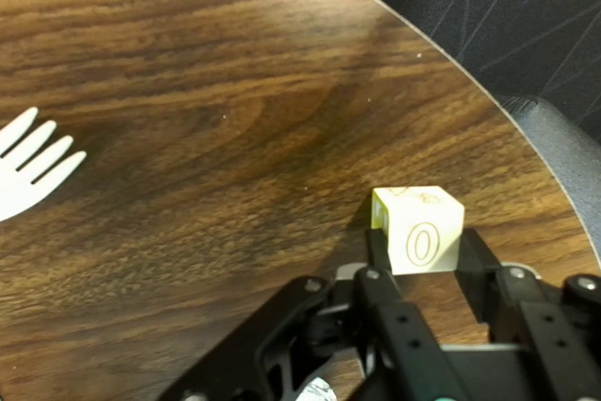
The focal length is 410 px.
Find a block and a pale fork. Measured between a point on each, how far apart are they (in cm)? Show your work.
Block: at (417, 212), depth ≈ 15.5 cm
Pale fork: at (16, 192), depth ≈ 15.1 cm
Difference in the image plane ≈ 14.9 cm
Depth difference = 15.5 − 15.1 = 0.4 cm
Distance = √(difference in the image plane² + depth difference²) = √(14.9² + 0.4²) = 14.9 cm
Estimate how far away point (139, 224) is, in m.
0.168
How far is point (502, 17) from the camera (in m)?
1.244
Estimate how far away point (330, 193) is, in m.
0.179
